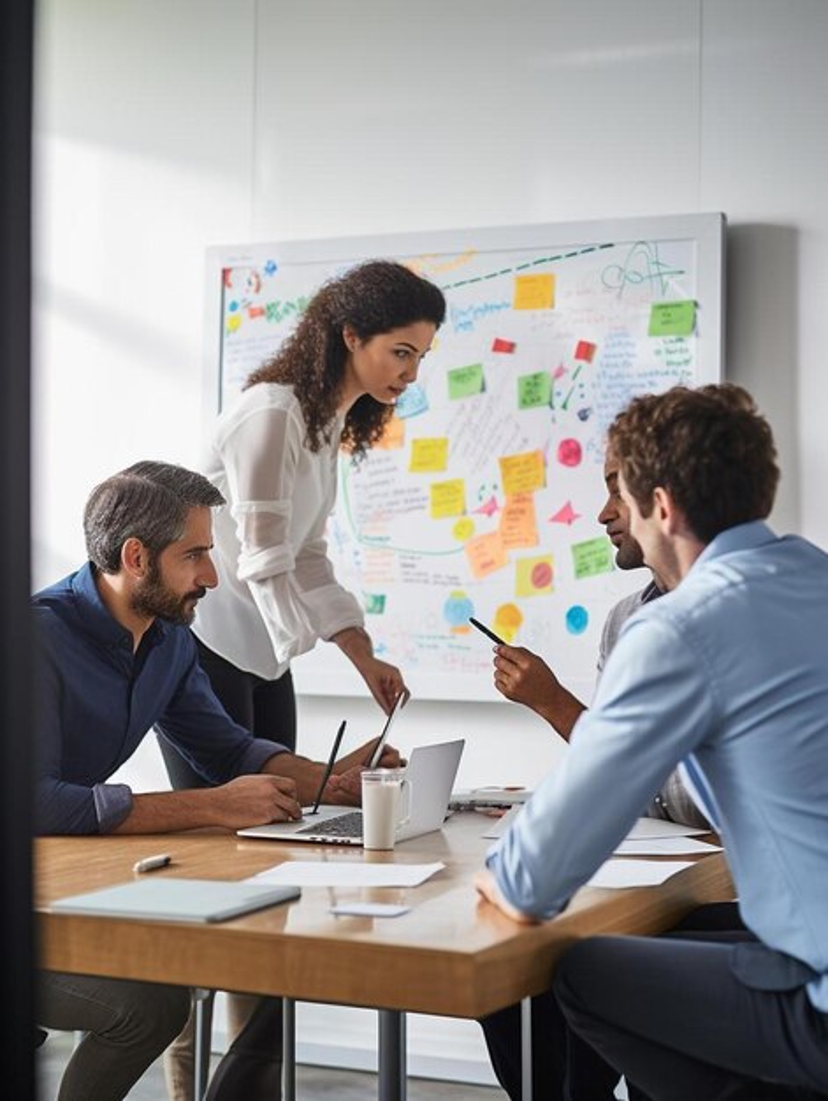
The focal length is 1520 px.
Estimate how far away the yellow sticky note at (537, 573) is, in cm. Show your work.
Edge pixels: (534, 556), (534, 595)
Physical span ≈ 9.0 cm
Span in the image = 595 − 556 = 39 px
Distance = focal length × physical span / span in the image = 1520 × 9.0 / 39 = 350.8 cm
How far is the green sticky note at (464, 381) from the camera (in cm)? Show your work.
Edge pixels: (447, 381), (485, 381)
Physical span ≈ 8.7 cm
Span in the image = 485 − 447 = 38 px
Distance = focal length × physical span / span in the image = 1520 × 8.7 / 38 = 348.0 cm
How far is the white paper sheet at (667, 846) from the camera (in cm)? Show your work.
Edge pixels: (616, 849), (721, 849)
Physical span ≈ 14.1 cm
Span in the image = 721 − 616 = 105 px
Distance = focal length × physical span / span in the image = 1520 × 14.1 / 105 = 204.1 cm
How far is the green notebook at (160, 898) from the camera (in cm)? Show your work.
Edge pixels: (72, 896), (284, 904)
Physical span ≈ 21.0 cm
Span in the image = √((284 − 72)² + (904 − 896)²) = 212 px
Distance = focal length × physical span / span in the image = 1520 × 21.0 / 212 = 150.6 cm
